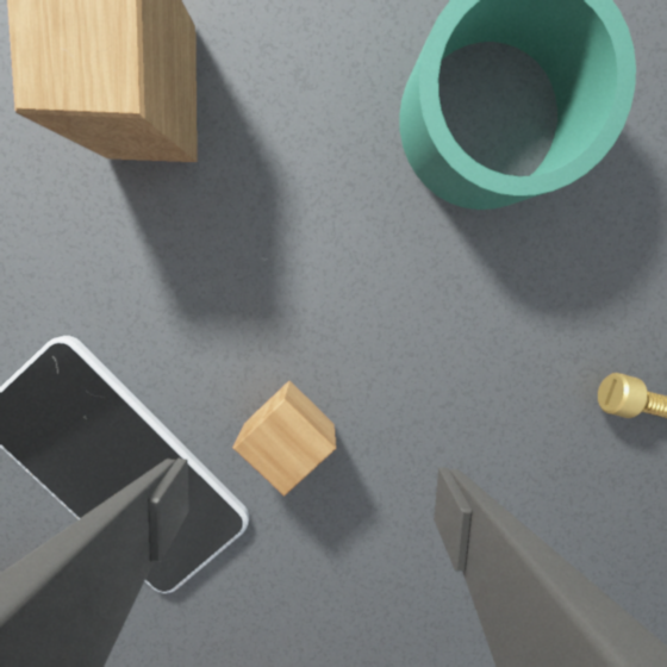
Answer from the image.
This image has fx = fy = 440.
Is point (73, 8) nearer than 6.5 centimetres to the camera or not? No.
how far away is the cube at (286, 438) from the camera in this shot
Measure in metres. It's about 0.218 metres away.
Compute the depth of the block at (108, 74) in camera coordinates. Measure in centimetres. Looks like 15.9 centimetres.
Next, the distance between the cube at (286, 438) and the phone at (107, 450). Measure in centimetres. My estimate is 10.7 centimetres.
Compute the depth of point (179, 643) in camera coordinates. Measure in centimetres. Somewhere near 27.4 centimetres.
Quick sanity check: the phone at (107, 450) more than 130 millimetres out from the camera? Yes.
